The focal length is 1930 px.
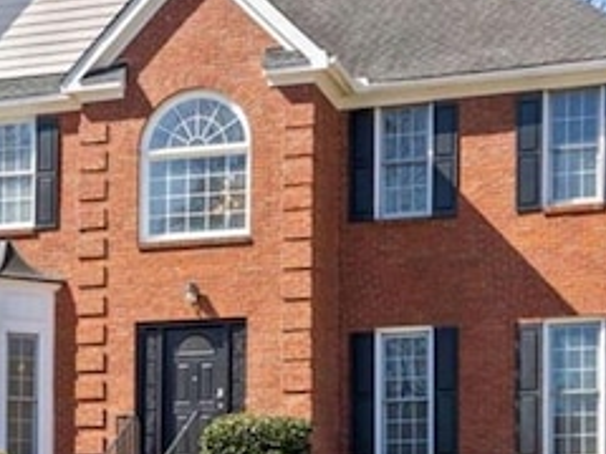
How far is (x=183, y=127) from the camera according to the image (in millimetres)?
25990

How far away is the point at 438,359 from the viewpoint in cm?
2545

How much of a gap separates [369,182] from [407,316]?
6.24 ft

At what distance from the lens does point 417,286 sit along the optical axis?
84.2 feet

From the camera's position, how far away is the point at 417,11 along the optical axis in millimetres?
27408

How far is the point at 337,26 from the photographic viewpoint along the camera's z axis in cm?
2761

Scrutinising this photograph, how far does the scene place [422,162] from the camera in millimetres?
26008

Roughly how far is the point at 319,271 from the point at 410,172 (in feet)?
6.52

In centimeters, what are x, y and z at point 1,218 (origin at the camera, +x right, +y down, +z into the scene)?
(-431, -13, 2736)

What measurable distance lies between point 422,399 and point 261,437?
2.98 m

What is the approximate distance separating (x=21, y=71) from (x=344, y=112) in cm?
495

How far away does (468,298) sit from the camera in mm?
25417

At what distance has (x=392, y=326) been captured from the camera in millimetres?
25737

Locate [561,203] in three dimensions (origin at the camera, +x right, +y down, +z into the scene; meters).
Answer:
(3.32, -0.30, 25.21)

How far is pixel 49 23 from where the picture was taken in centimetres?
2797

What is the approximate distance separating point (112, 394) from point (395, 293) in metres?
4.03

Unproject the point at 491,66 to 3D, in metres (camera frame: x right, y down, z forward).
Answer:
(2.44, -2.08, 25.44)

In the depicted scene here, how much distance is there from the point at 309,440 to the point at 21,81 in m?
7.45
